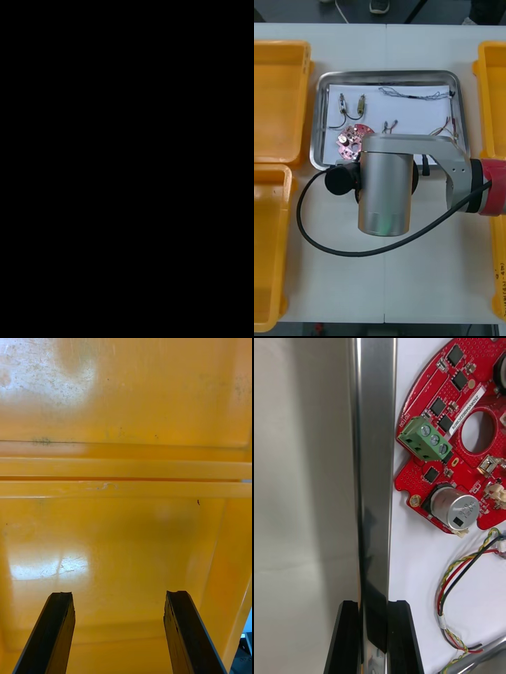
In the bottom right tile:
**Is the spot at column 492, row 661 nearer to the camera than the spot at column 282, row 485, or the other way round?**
The spot at column 282, row 485, I think.

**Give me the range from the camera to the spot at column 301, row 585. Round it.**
About 12 cm.

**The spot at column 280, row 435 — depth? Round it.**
Somewhere near 8 cm.

